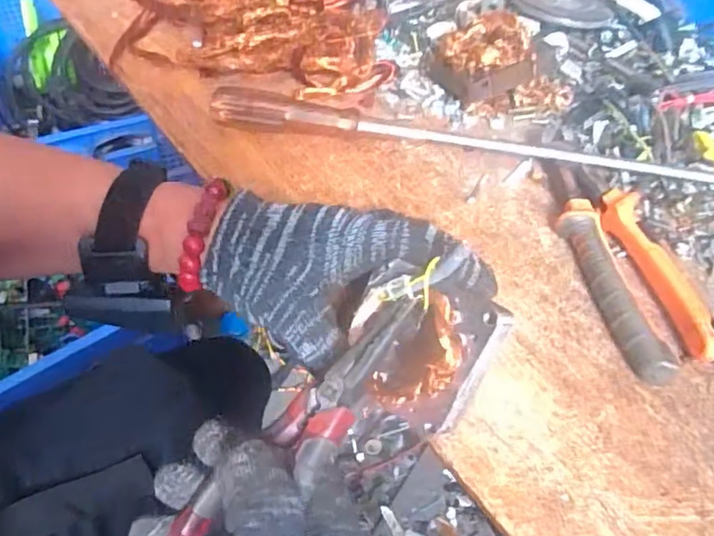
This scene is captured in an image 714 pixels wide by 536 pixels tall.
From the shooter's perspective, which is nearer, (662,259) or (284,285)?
(284,285)

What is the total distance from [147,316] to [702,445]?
0.333 metres

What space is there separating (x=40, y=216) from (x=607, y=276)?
0.333 meters

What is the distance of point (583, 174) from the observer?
428 mm

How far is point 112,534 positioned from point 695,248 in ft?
1.486

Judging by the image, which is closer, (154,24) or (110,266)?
(110,266)

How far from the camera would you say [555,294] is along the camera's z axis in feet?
1.251

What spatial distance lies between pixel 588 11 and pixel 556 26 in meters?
0.035

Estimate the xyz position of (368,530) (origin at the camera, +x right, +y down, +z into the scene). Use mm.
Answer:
(18, 440, 953)

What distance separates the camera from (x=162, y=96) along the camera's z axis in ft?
1.539

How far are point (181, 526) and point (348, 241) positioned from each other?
0.162m

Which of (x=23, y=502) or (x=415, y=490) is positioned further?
(x=415, y=490)

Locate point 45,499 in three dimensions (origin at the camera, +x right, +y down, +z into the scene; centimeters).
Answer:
(-22.0, 16.3, 39.3)

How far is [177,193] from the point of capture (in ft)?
1.059

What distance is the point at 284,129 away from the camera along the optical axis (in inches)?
18.02

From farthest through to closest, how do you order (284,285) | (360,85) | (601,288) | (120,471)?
(360,85)
(120,471)
(601,288)
(284,285)

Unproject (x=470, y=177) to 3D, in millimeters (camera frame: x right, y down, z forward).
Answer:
(85, -68, 441)

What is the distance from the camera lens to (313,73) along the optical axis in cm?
47.9

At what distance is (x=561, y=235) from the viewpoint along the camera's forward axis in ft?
1.335

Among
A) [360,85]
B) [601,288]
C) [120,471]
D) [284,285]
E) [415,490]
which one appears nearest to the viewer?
[284,285]

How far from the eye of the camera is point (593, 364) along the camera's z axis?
35.1cm

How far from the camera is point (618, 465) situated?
31.4 cm

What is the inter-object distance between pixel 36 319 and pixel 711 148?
2.792 ft
